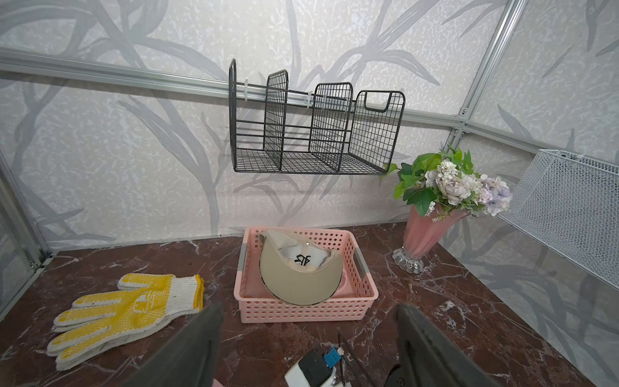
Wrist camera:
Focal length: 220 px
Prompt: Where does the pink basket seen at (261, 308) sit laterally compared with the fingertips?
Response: 3.6 inches to the left

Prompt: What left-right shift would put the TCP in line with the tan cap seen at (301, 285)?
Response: 0.5 inches to the left

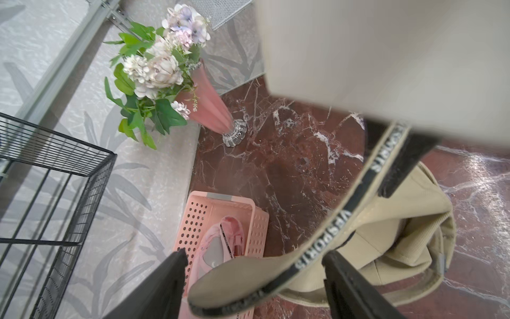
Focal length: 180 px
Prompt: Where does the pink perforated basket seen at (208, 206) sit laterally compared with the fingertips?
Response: 5.1 inches to the left

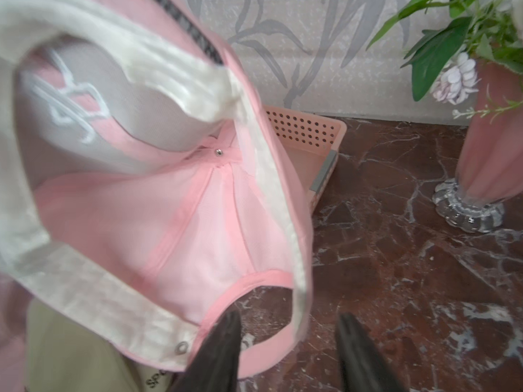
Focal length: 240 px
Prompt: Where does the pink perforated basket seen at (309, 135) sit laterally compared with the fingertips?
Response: 1.6 inches to the right

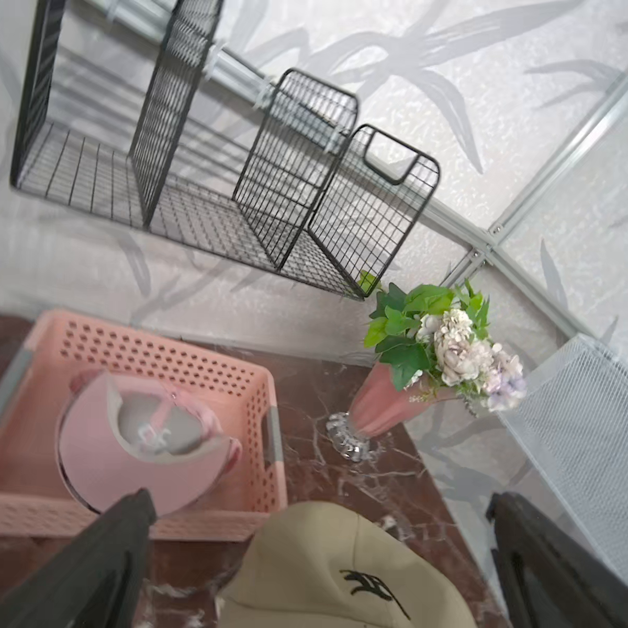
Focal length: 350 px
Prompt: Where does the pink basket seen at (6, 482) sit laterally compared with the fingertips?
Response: 12.0 inches to the left

